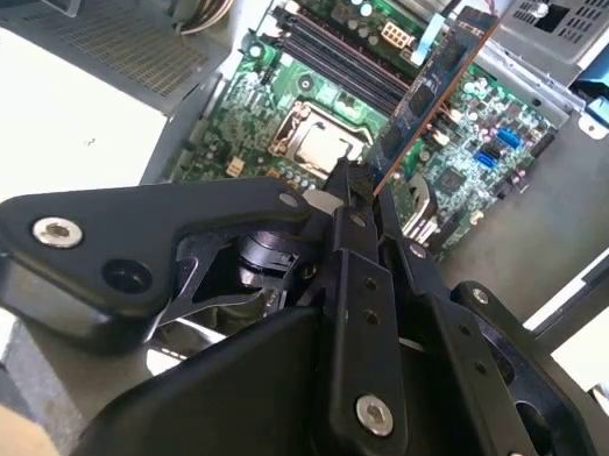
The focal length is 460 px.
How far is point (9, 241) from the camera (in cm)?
6.2
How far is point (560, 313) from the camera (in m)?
0.27
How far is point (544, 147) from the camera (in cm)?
38.1
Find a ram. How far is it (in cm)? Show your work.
Location: (436, 73)
Opposite edges: (372, 168), (483, 12)
Size in pixels = √((483 - 372)² + (168 - 12)²) = 191 px
True size ≈ 5.9 cm
Depth = focal length · true size / size in pixels = 460 · 5.9 / 191 = 14.2 cm
